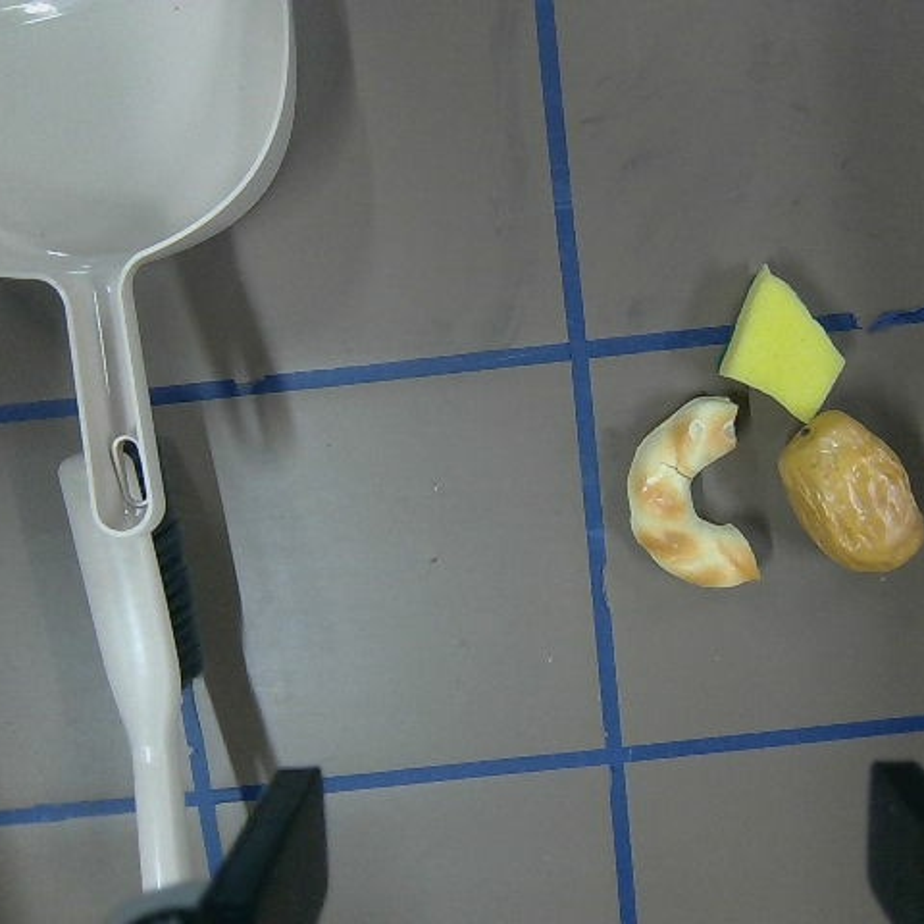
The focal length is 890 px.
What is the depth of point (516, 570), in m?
0.509
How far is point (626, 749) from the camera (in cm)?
52.7
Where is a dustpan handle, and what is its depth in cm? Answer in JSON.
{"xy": [106, 351], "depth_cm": 41.7}
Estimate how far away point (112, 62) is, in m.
0.462
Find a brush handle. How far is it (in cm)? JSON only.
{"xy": [120, 566], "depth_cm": 44.8}
